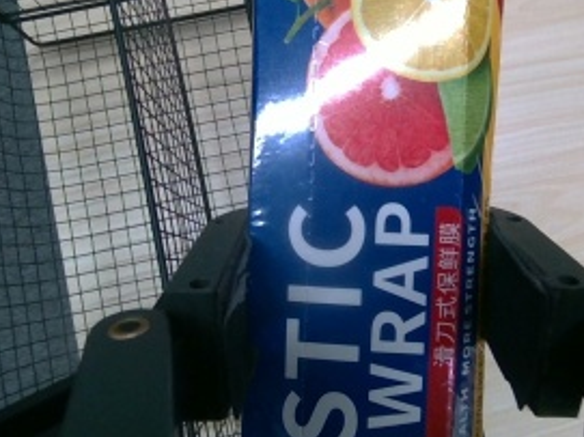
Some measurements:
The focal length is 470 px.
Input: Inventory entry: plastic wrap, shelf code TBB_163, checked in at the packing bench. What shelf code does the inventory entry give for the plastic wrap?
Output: TBB_163
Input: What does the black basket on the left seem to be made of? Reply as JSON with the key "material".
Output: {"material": "metal wire"}
Input: Which one is closer up, the surface at [203, 196] or the surface at [352, 115]? Reply in plain English.
Output: The surface at [352, 115], it seems.
Input: what is distance of the surface at [507, 392] to the camera
Reply in plain English.
Output: About 34.8 cm.
Input: The box at pixel [369, 171] and the surface at [574, 231]: which of them is farther from the lens? Reply in plain English.
Output: the surface at [574, 231]
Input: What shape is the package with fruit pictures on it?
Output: It is a long, narrow rectangular box.
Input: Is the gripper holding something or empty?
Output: The gripper is holding a blue package between its jaws.
